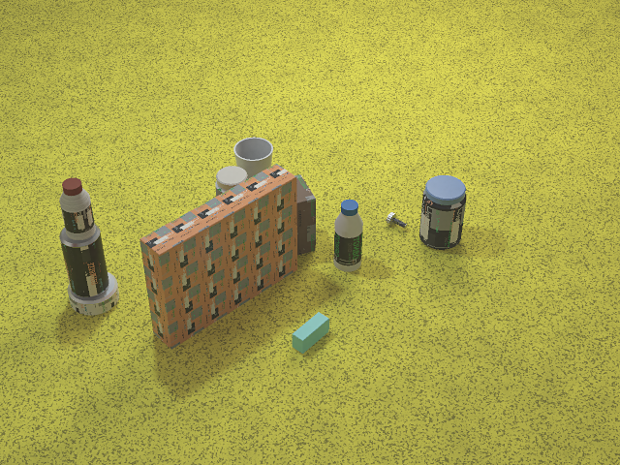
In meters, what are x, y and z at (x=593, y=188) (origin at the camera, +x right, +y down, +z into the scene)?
(0.560, -0.087, 1.988)

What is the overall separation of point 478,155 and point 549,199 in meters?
0.187

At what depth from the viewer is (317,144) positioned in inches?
82.51

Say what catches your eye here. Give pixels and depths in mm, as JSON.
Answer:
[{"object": "box", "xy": [221, 255], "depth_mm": 1632}, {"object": "jar", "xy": [443, 212], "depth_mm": 1785}]

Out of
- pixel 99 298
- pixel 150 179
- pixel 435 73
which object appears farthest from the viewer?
pixel 435 73

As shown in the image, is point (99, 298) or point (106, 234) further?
point (106, 234)

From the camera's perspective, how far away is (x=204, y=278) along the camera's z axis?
1632 mm

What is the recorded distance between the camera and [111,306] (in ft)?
5.670

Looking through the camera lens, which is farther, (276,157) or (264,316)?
(276,157)

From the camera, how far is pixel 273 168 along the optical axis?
5.535 feet

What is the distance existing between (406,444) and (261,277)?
40.0cm

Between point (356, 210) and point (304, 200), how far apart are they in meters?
0.096

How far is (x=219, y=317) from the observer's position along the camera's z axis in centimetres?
171.4

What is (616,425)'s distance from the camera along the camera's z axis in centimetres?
154.9

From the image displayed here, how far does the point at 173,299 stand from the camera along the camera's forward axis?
1603 mm

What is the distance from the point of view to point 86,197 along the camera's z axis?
5.248ft

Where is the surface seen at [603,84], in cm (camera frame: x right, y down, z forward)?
(66.1, -33.3, 227.0)

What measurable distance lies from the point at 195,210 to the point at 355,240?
309mm
